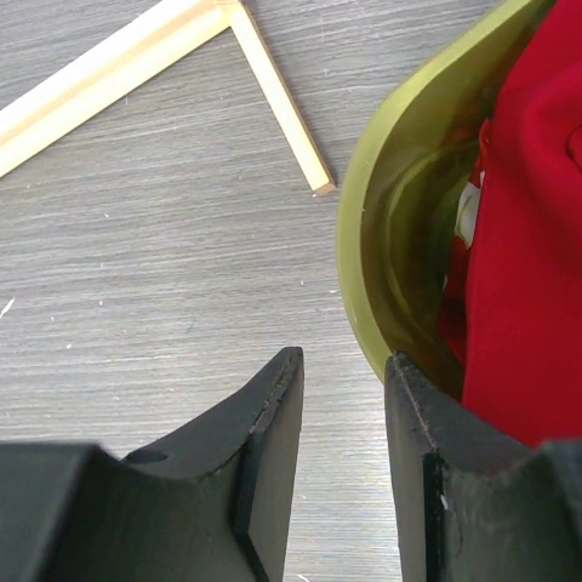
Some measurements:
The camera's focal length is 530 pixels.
Prompt: Would the olive-green bin seen at <398, 249> be cut away before the middle if you cropped the photo bit by bit from its left side?
Response: No

Prompt: Which side of the image, right or left, is nearer to the olive-green bin seen at <398, 249>?
Response: Right

